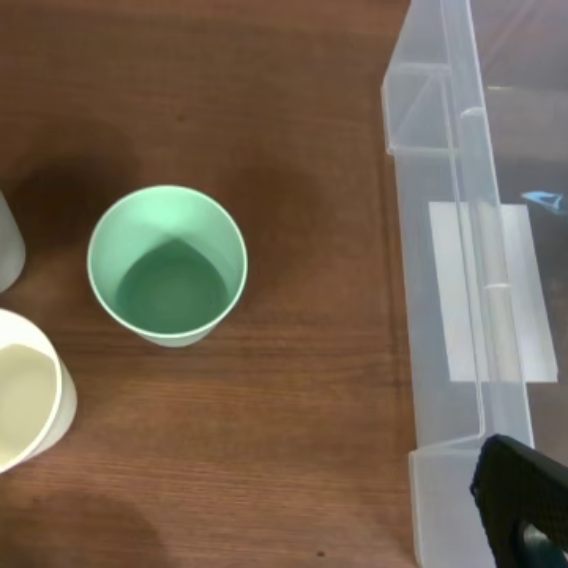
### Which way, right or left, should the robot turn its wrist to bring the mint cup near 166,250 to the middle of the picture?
left

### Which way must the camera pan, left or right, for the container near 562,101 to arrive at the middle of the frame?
right

